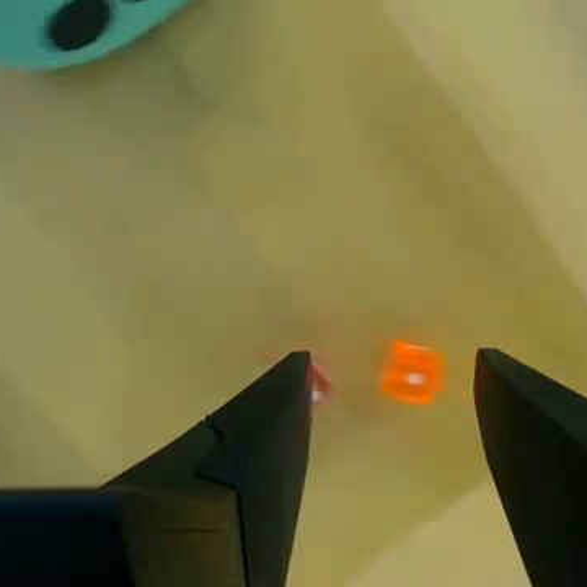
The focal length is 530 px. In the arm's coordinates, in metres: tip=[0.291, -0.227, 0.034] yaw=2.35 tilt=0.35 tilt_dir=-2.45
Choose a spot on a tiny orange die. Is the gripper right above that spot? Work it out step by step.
Tiny orange die: pixel (406, 374)
Going straight down, the gripper lands at: (386, 354)
Error right in the picture ≈ 0.006 m
Error up in the picture ≈ -0.006 m
Picture right, in the arm's axes = (cos(yaw), sin(yaw)) = (cos(2.35), sin(2.35)) = (-0.703, 0.711)
Picture up, in the arm's axes = (-sin(yaw), cos(yaw)) = (-0.711, -0.703)
Move = error right · picture right + error up · picture up = 0.006 · (-0.703, 0.711) + (-0.006) · (-0.711, -0.703) = (0.000, 0.008) m
Goal = tip + move = (0.291, -0.227) + (0.000, 0.008) = (0.291, -0.219) m
Distance to move = √(0.000² + 0.008²) = 0.008 m
Lined up (within 0.02 m)? 0.008 < 0.02, so yes
